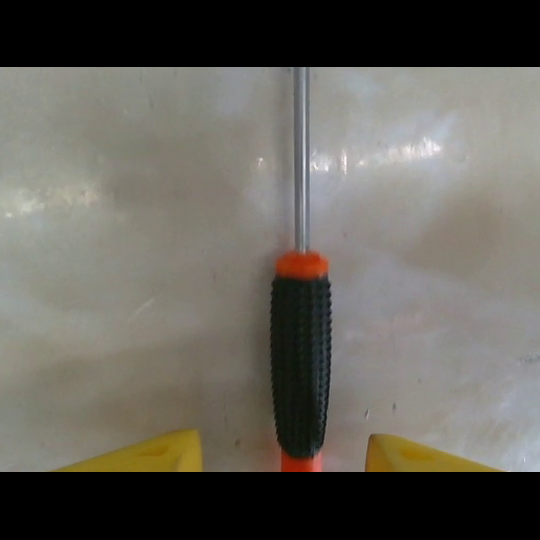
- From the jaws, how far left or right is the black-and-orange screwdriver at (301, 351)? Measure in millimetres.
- Just about 3 millimeters right.
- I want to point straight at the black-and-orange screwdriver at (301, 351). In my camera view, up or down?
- Looks like up.
